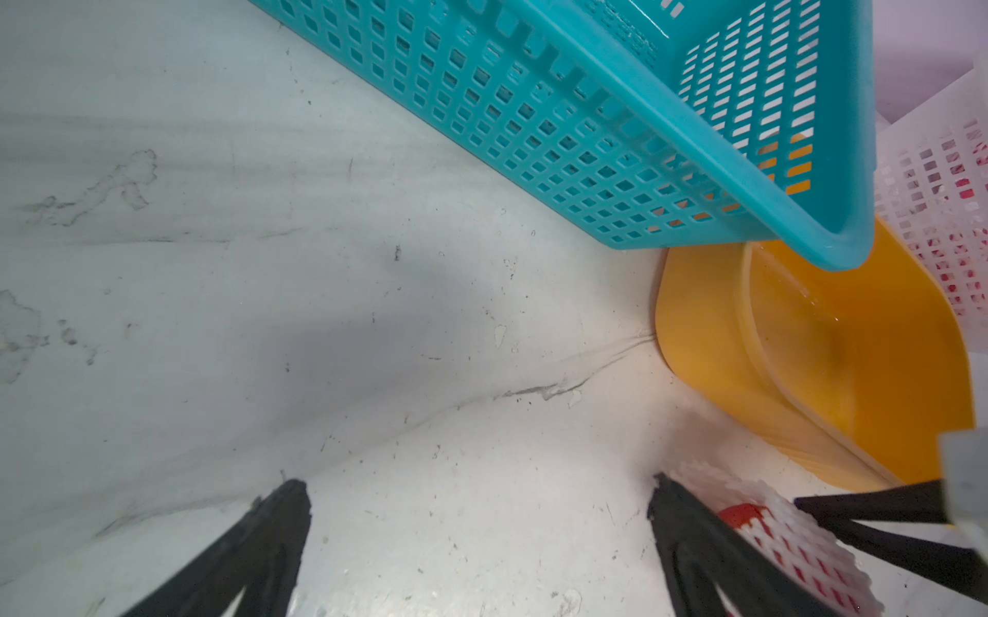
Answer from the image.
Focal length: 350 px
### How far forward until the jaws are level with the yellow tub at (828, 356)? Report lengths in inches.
7.1 in.

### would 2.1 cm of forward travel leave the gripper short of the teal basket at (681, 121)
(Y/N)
Y.

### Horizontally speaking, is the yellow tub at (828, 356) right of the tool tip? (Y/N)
Y.

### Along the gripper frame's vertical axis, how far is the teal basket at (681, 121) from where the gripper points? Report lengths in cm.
Up: 8.7 cm.

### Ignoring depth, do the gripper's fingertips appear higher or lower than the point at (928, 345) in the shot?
Lower.

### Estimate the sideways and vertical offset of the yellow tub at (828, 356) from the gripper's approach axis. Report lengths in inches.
Right: 11.5 in, down: 3.2 in.

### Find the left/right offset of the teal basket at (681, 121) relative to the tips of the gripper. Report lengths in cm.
Right: 5.7 cm.

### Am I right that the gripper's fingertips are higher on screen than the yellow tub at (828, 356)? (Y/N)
N.

